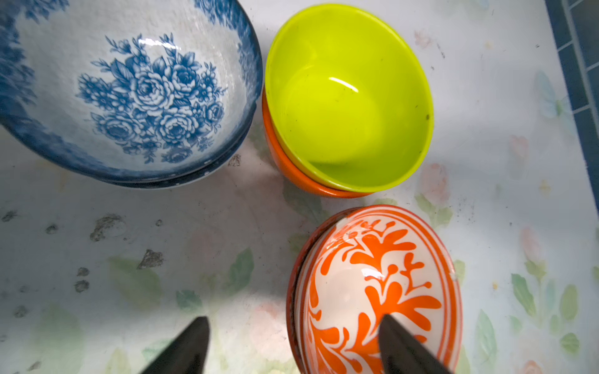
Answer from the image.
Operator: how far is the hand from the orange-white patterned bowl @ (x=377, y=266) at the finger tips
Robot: 9.4cm
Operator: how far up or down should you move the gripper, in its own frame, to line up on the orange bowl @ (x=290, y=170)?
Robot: Up: 4.3cm
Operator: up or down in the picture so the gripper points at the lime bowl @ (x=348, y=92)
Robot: Up
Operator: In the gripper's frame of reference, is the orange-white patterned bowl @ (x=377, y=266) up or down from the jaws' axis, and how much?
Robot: Down: 3.0cm
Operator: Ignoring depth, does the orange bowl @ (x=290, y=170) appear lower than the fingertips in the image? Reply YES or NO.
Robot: NO
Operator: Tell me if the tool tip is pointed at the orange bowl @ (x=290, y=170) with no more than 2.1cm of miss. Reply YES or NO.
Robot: NO
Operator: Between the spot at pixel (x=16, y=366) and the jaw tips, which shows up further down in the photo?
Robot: The spot at pixel (x=16, y=366)
